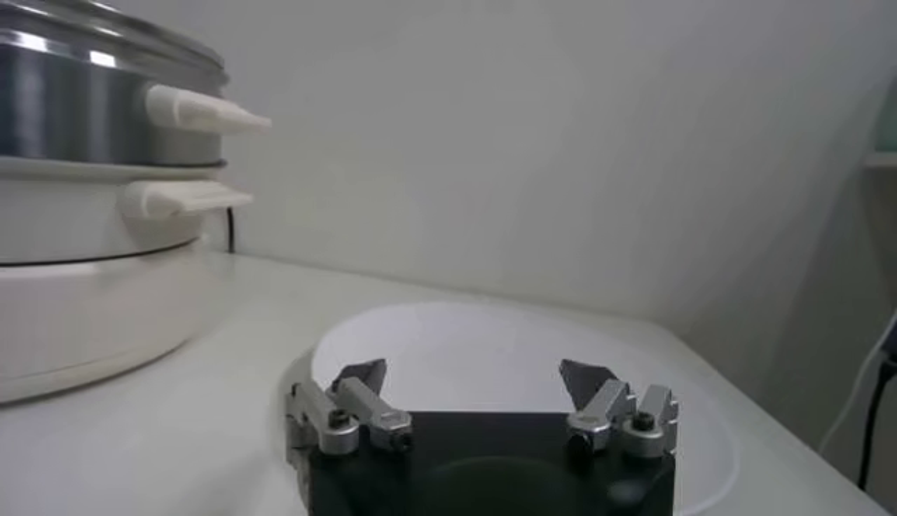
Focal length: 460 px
Query: How wide is the white handle @ (185, 110) where the fingers would close on it?
Result: The width across the white handle @ (185, 110) works out to 0.9 inches.
